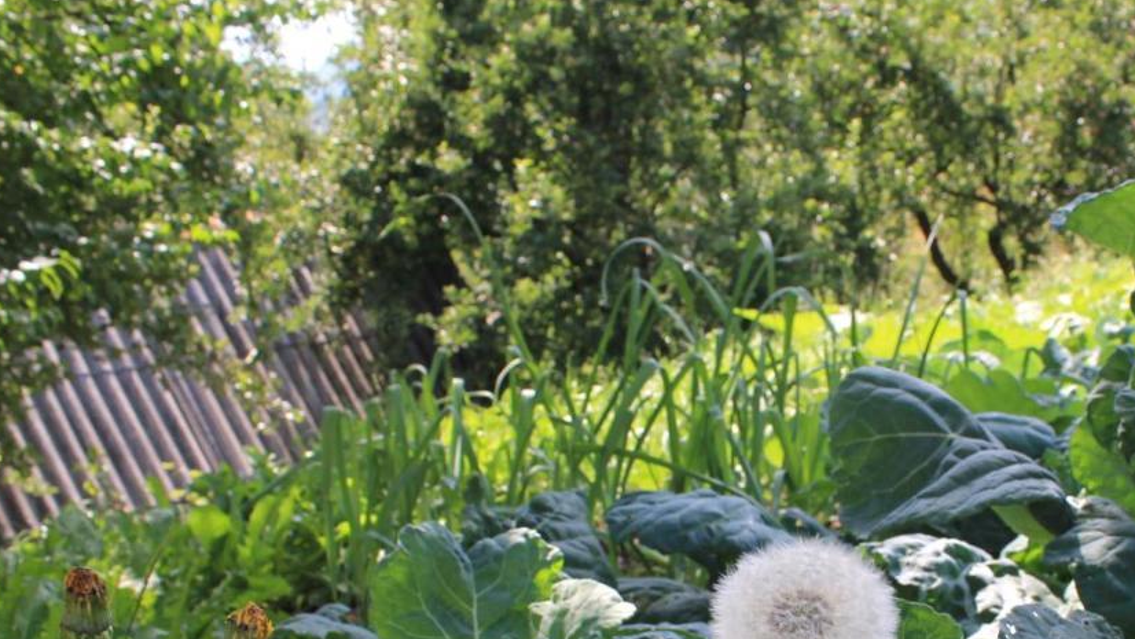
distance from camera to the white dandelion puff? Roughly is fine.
Somewhere near 575 mm.
